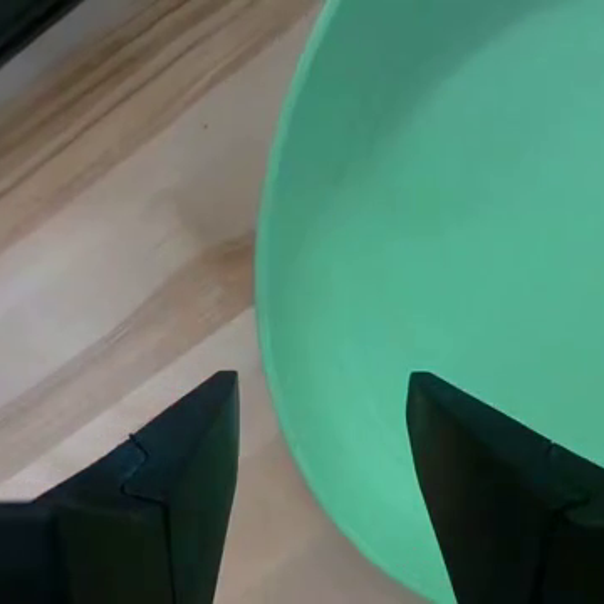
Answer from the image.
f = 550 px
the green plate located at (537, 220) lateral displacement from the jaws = 6.7 centimetres to the right.
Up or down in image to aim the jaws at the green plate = Up.
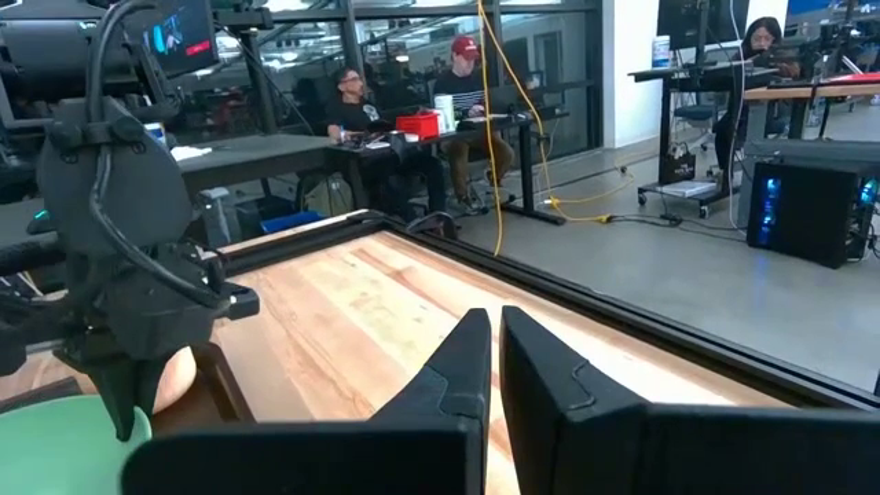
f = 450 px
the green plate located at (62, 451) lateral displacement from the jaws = 30.3 centimetres to the left.
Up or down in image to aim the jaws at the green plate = Down.
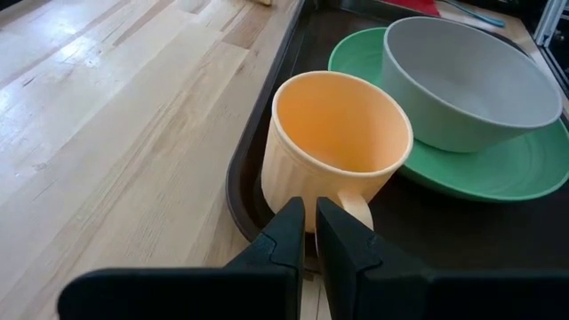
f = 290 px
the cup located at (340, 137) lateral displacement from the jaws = 3.2 centimetres to the right.
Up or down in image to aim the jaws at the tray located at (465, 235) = Down.
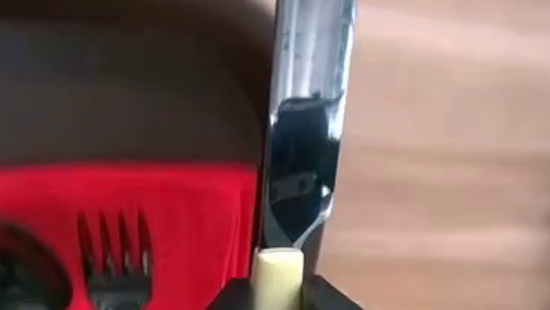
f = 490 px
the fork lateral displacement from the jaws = 5.1 centimetres to the left.
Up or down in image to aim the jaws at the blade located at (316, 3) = Up.
